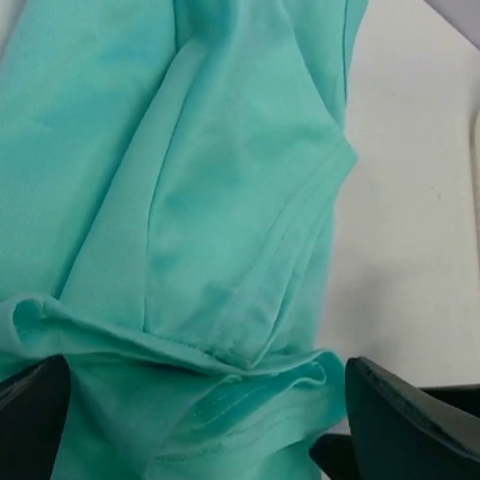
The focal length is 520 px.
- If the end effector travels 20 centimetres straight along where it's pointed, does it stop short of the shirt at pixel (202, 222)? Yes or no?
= no
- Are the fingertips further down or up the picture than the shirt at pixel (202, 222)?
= down
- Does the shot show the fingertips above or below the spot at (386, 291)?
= below
